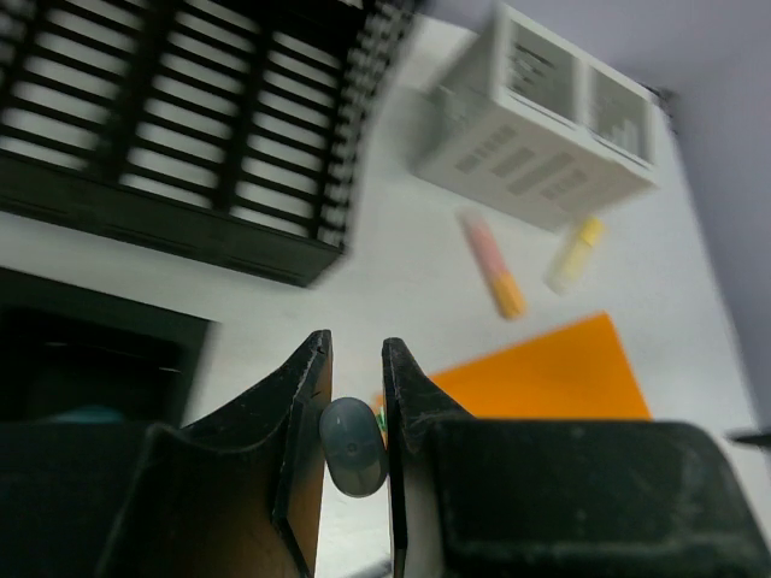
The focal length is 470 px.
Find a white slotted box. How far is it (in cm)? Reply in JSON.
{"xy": [542, 135], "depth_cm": 39.9}
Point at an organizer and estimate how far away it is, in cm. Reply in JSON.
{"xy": [190, 129], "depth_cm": 38.5}
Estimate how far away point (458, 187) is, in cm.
48.5
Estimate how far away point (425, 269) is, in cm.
45.2
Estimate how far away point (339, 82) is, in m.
0.46
